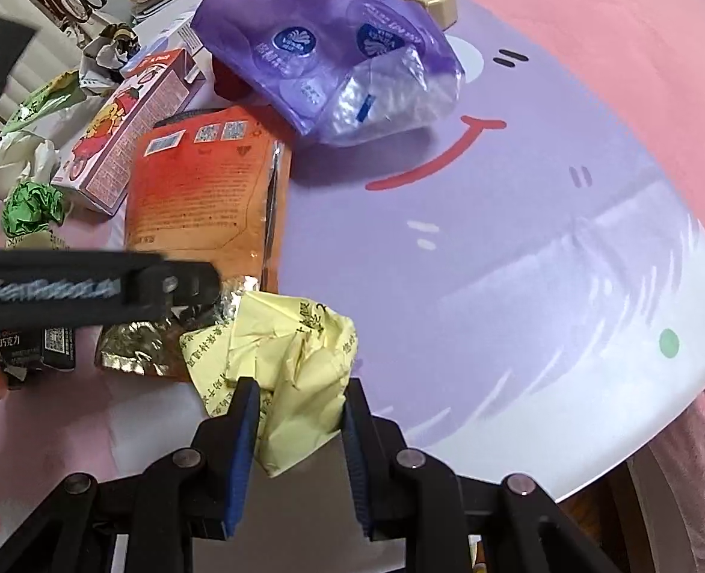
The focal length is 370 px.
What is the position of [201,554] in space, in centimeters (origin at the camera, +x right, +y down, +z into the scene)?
(-6.7, 12.8, 13.1)

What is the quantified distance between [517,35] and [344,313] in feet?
0.787

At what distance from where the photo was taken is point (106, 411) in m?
0.171

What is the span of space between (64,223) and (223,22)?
0.720 feet

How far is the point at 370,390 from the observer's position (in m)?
0.148

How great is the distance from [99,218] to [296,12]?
0.668 ft

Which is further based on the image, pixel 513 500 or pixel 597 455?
pixel 597 455

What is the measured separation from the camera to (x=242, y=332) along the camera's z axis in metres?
0.142

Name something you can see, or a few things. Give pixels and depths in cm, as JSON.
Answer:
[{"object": "bag", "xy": [197, 194], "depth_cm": 17.6}, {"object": "crumpled yellow wrapper", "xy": [287, 344], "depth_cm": 13.6}, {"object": "round table", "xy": [521, 284], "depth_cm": 14.9}]

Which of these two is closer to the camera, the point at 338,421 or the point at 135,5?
the point at 338,421

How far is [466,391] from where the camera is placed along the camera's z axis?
0.139 metres

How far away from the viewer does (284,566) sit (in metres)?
0.125

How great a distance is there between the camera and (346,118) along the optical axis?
162mm

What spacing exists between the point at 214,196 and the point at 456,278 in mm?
124

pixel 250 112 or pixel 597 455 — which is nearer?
pixel 597 455

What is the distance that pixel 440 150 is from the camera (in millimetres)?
183

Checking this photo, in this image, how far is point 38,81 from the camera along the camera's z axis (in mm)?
567

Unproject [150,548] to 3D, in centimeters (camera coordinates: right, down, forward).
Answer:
(-3.3, 4.6, 4.5)
